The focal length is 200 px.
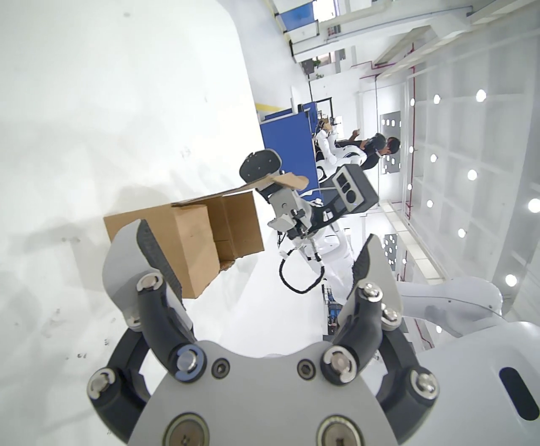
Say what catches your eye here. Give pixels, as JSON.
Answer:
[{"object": "carton", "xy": [198, 246]}]

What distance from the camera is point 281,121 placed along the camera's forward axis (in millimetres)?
1048

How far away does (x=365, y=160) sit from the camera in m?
2.220

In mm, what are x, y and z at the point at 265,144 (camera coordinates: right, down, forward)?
(18, -464, 1116)

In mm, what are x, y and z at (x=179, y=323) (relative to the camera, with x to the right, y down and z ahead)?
(-30, 35, 73)

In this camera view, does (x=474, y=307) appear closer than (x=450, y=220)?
Yes

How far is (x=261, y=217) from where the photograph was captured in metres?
0.563

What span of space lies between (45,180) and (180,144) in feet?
0.574

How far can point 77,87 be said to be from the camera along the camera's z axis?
162 mm

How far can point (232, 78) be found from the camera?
468 millimetres

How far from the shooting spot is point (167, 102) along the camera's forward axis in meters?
0.266

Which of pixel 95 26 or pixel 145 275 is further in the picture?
pixel 95 26

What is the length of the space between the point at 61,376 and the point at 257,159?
0.981 feet

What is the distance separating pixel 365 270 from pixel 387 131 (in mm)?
8022

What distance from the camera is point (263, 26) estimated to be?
3333 mm

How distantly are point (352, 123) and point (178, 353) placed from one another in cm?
786.8

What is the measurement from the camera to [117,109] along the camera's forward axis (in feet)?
0.645

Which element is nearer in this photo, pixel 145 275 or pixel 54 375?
pixel 145 275
